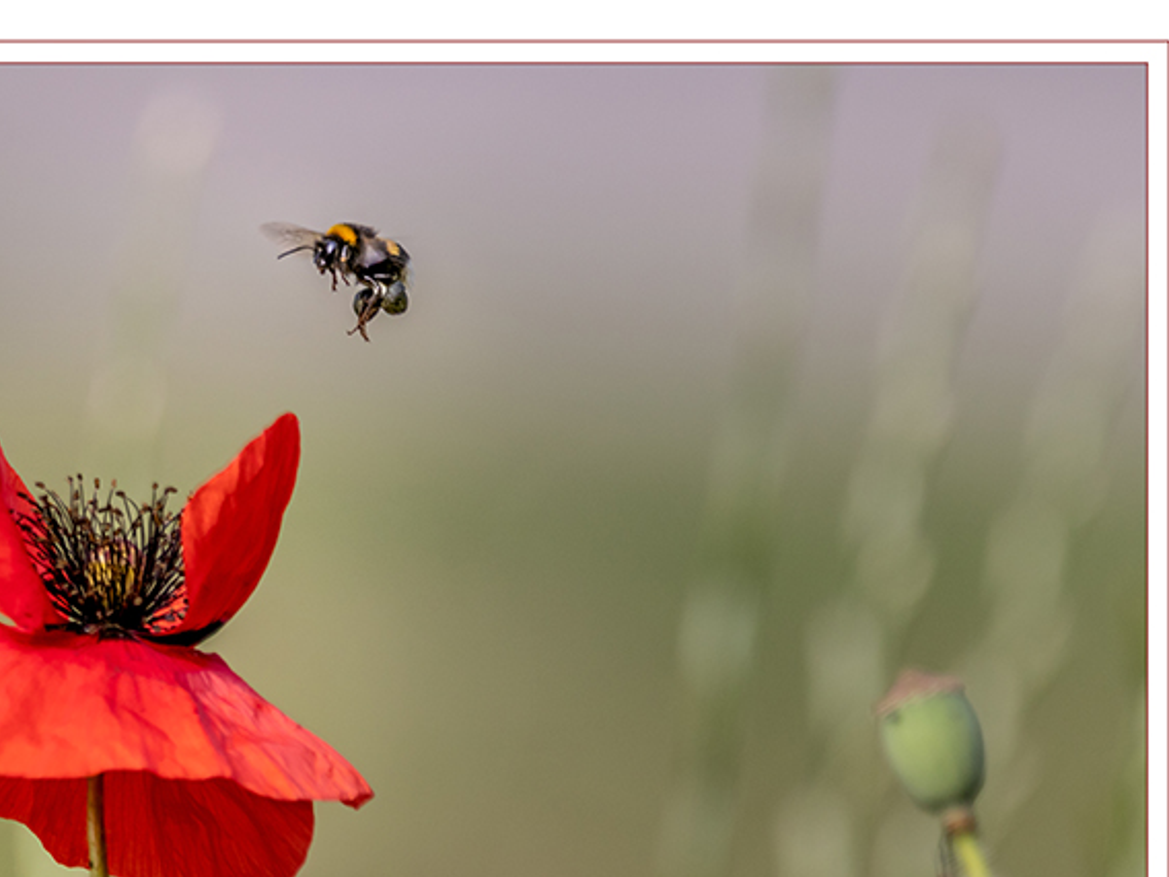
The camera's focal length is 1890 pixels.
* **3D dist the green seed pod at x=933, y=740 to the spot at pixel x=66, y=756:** 9 cm
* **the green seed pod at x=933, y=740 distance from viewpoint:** 20 cm
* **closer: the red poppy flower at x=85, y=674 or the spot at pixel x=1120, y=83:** The red poppy flower at x=85, y=674
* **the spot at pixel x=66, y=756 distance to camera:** 18 cm
